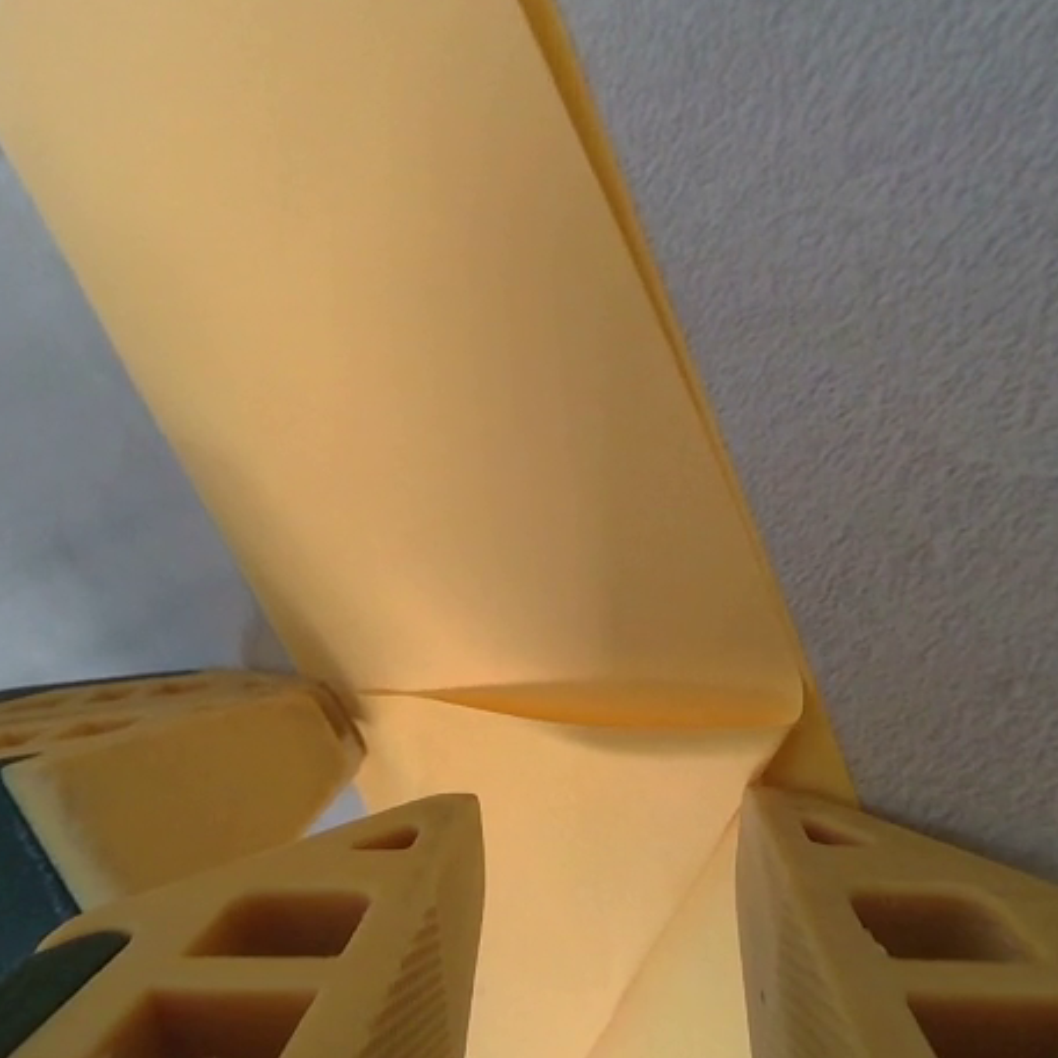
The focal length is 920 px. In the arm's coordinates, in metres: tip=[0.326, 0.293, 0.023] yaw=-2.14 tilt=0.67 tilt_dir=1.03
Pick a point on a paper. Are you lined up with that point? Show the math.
Paper: at (381, 370)
Spot straight below the gripper: (666, 780)
Offset right in the picture: about -0.039 m
Offset up in the picture: about 0.039 m
Picture right, in the arm's axes = (cos(yaw), sin(yaw)) = (cos(-2.14), sin(-2.14)) = (-0.539, -0.842)
Picture up, in the arm's axes = (-sin(yaw), cos(yaw)) = (0.842, -0.539)
Move = offset right * picture right + offset up * picture up = -0.039 * (-0.539, -0.842) + 0.039 * (0.842, -0.539) = (0.054, 0.012) m
Target = tip + move = (0.326, 0.293) + (0.054, 0.012) = (0.380, 0.305) m
Distance to move = sqrt(0.054^2 + 0.012^2) = 0.055 m
Lined up (within 0.02 m)? 0.055 >= 0.02, so no
